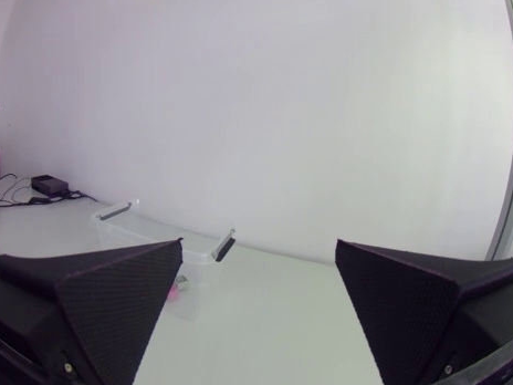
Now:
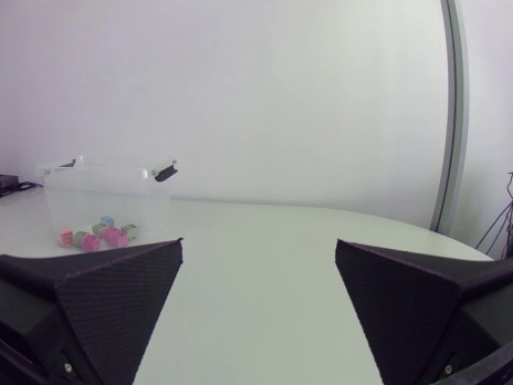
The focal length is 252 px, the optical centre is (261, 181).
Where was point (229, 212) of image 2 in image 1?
[278, 270]
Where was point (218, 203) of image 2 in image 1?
[268, 254]
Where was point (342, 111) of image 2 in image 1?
[403, 181]
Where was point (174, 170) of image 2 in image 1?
[232, 241]
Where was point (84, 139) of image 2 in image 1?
[141, 166]
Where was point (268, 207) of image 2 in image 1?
[315, 267]
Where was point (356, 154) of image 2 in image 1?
[409, 225]
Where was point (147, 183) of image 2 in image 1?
[206, 261]
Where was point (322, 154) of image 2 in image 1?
[376, 222]
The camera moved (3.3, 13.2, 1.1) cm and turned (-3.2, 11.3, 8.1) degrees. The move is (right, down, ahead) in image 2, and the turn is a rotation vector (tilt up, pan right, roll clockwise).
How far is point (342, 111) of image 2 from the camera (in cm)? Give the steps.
In image 1: (403, 181)
Lens distortion: too large to triangulate
Depth by eye ≈ 75.8 cm
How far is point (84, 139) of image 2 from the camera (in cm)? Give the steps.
In image 1: (141, 166)
Lens distortion: too large to triangulate
Depth by eye ≈ 76.3 cm
